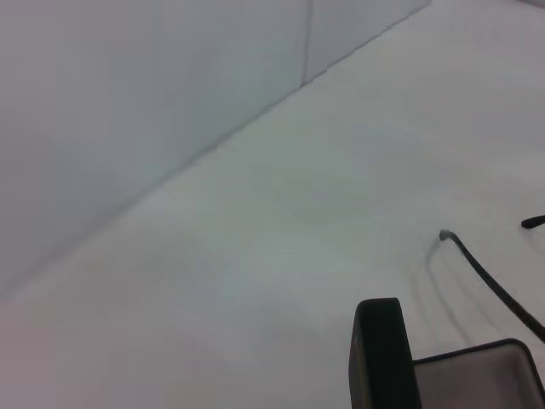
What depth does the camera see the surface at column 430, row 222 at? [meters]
0.39 m
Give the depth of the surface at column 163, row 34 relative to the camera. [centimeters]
35 cm
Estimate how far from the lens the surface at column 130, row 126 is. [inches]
14 in
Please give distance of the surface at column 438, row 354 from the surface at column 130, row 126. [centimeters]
25 cm
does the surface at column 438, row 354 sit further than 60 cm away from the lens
No
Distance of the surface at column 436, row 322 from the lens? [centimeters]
33 cm
